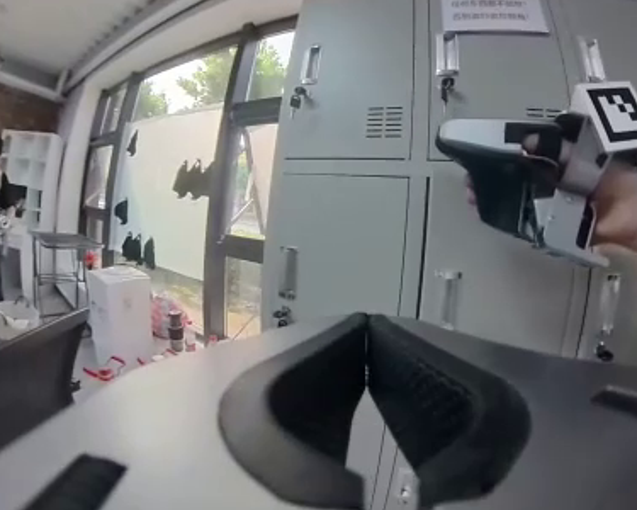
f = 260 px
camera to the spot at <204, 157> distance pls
162.4 cm.
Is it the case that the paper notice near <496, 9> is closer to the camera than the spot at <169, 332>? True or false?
True.
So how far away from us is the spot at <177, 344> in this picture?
153.7 cm.
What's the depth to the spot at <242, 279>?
158.3 cm.
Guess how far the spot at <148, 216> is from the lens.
197.4 cm.
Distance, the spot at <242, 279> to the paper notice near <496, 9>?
165.2 cm.
